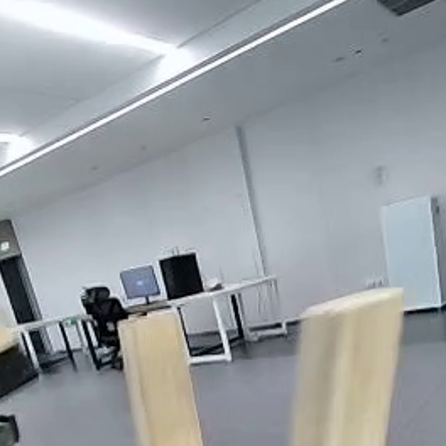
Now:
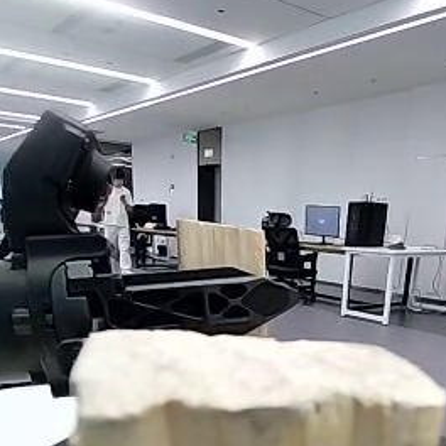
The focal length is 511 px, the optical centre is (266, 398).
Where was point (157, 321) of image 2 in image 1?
out of view
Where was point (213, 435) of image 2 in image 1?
out of view
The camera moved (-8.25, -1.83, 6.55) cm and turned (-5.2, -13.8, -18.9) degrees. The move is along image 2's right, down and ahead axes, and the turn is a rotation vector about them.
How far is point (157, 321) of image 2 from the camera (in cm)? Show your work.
Same point in image 1: out of view, so can't triangulate
Estimated depth ≈ 18.4 cm
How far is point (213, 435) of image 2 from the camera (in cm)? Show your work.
Same point in image 1: out of view, so can't triangulate
Estimated depth ≈ 6.3 cm
